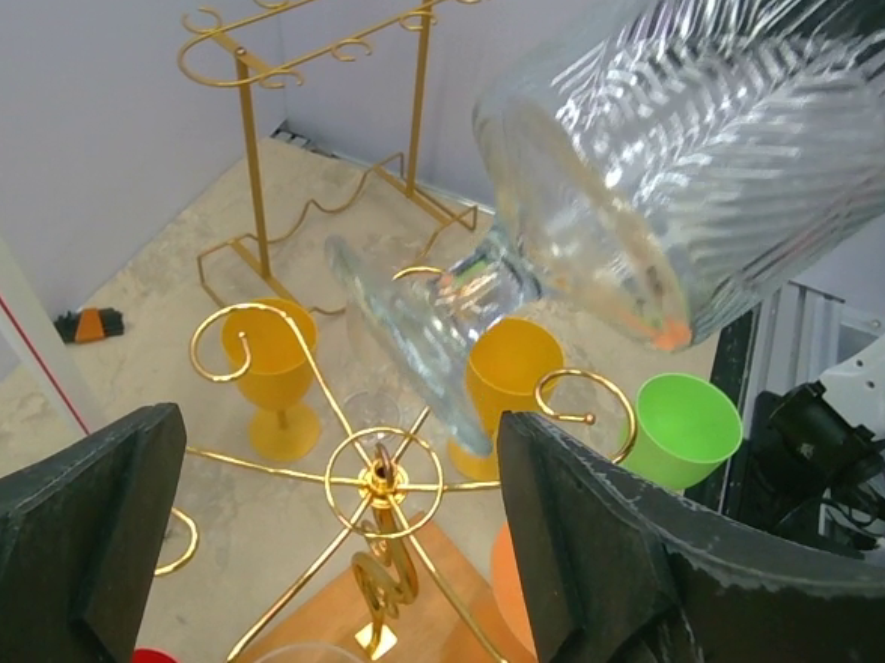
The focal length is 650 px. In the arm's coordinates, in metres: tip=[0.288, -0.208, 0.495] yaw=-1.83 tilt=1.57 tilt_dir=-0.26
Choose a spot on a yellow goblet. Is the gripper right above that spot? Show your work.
Yellow goblet: pixel (274, 384)
Where the gripper would land: below the image
Gap right in the image ≈ -0.070 m
Gap up in the image ≈ 0.236 m
Image right, in the arm's axes = (cos(yaw), sin(yaw)) = (cos(-1.83), sin(-1.83)) = (-0.256, -0.967)
Image up, in the arm's axes = (-sin(yaw), cos(yaw)) = (0.967, -0.256)
Move = gap right × image right + gap up × image up = -0.070 × (-0.256, -0.967) + 0.236 × (0.967, -0.256) = (0.246, 0.007) m
Goal = tip + move = (0.288, -0.208) + (0.246, 0.007) = (0.534, -0.201) m
Distance to move = √(0.246² + 0.007²) = 0.246 m
Lined up (within 0.02 m)? 0.246 ≥ 0.02, so no
